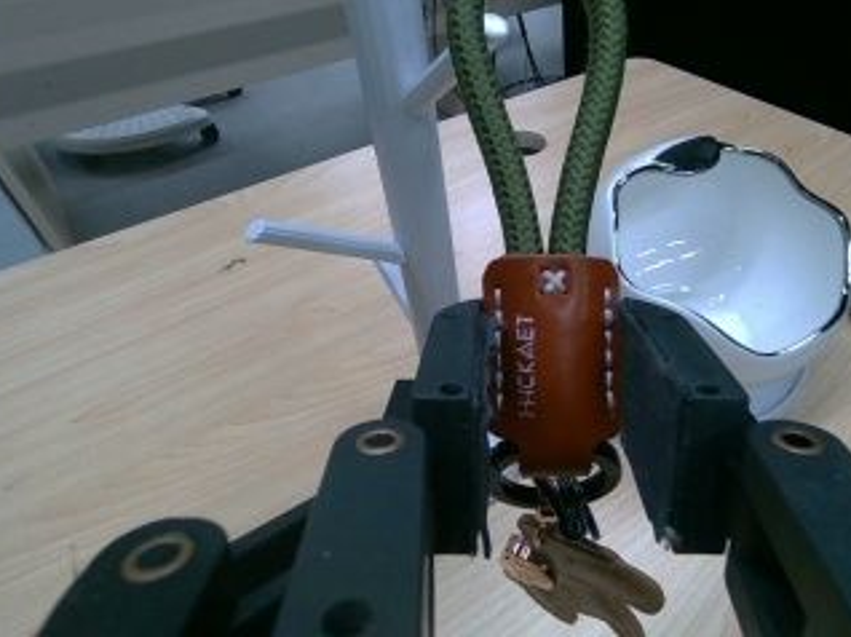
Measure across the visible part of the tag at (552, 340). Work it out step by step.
Real size: about 3.6 cm
Edges: (552, 255), (552, 475)
Size in pixels = 475 - 255 = 220 px
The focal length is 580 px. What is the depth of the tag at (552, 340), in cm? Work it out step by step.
Distance from the camera = focal length * real size / size in pixels = 580 * 3.6 / 220 = 9.5 cm
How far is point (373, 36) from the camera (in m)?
0.160
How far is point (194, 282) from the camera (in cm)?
40.2
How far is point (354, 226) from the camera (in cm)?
44.7
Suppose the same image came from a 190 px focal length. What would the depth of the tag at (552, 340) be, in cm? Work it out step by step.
Distance from the camera = focal length * real size / size in pixels = 190 * 3.6 / 220 = 3.1 cm
